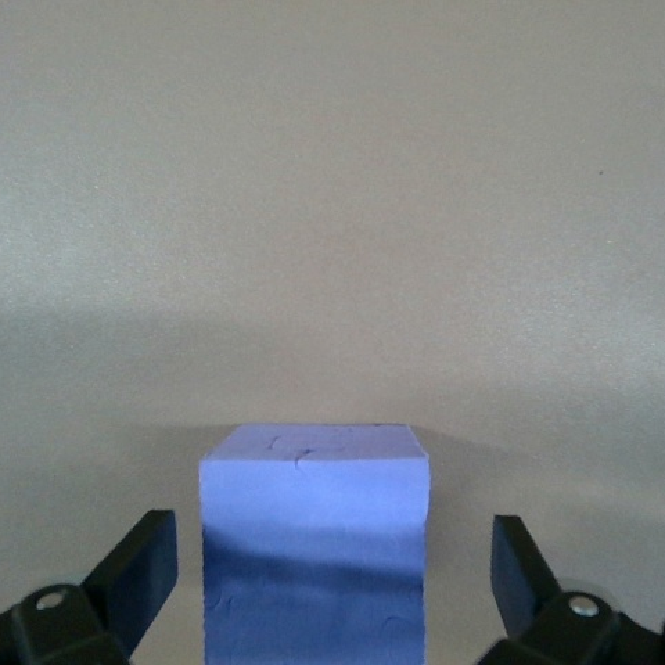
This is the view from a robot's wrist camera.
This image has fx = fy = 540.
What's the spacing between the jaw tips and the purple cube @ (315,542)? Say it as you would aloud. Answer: Twenty-four millimetres.
